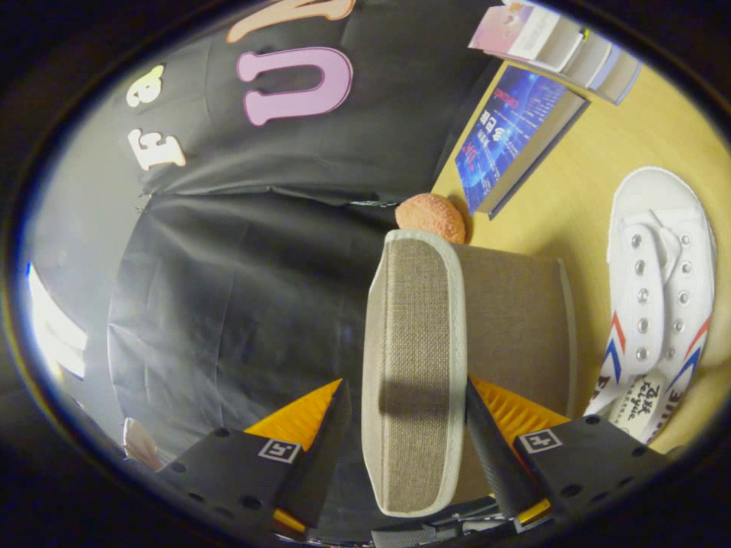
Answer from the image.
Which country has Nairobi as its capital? Nairobi is the capital of Kenya.
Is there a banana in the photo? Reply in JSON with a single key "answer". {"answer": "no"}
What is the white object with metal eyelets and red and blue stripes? It is a white canvas sneaker.
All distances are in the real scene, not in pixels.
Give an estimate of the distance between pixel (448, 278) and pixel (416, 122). About 58.3 centimeters.
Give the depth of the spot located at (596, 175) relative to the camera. About 12.0 centimeters.
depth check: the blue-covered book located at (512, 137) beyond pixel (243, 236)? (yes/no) No.
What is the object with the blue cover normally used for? It is a book, normally used for reading.
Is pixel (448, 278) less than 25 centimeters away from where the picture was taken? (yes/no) Yes.
